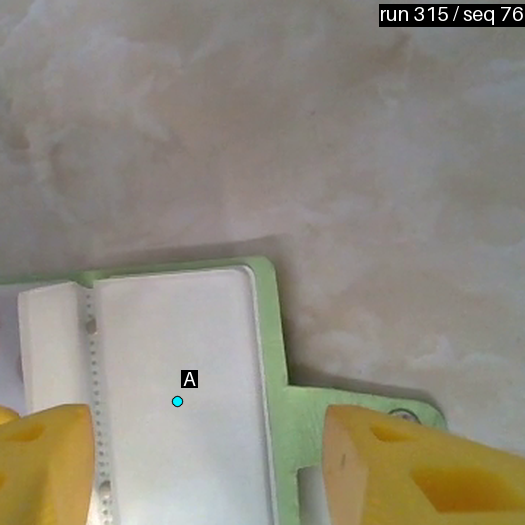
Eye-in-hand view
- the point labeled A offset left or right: Left: 1.0 cm
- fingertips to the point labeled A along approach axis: 7.2 cm
